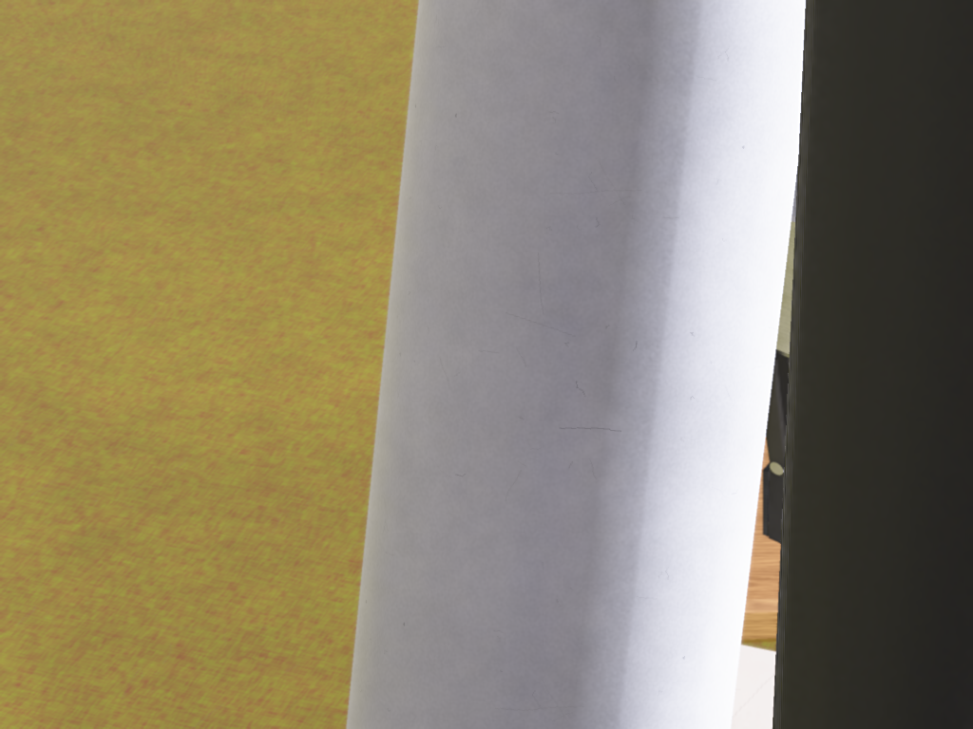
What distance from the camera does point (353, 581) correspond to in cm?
273.4

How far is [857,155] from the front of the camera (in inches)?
13.92

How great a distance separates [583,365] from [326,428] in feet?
7.933

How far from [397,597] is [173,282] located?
2.728 meters

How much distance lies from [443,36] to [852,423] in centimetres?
26.2

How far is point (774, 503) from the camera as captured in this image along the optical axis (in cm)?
89.4

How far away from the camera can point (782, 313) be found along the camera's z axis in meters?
0.835

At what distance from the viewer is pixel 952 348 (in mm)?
357

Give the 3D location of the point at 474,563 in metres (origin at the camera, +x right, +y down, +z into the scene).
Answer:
(-0.002, 0.041, 0.616)

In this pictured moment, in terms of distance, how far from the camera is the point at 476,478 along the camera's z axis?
61.3cm

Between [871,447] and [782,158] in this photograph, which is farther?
[782,158]

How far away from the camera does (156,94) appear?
152.67 inches

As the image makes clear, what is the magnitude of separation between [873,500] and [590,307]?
0.234m

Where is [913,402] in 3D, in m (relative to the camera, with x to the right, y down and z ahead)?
(0.051, 0.005, 0.363)

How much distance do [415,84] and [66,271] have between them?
9.057 feet

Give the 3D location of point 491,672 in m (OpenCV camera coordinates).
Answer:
(0.001, 0.063, 0.617)

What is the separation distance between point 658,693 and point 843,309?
268mm

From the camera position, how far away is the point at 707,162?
60.4 centimetres

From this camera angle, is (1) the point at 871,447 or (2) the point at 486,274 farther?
(2) the point at 486,274

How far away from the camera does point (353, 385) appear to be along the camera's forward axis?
3.107 m
